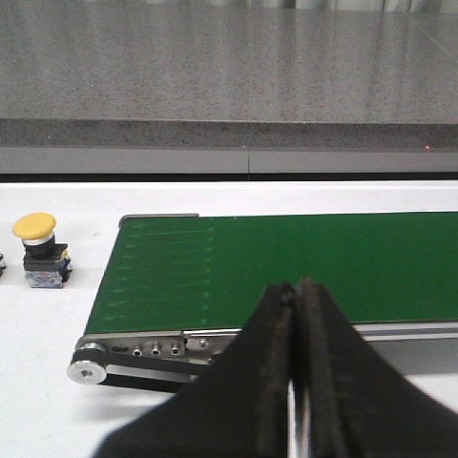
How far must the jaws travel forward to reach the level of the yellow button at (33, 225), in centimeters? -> 33.3 cm
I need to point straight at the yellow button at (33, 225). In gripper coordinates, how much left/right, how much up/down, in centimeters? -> 24.8 cm to the left, 10.4 cm down
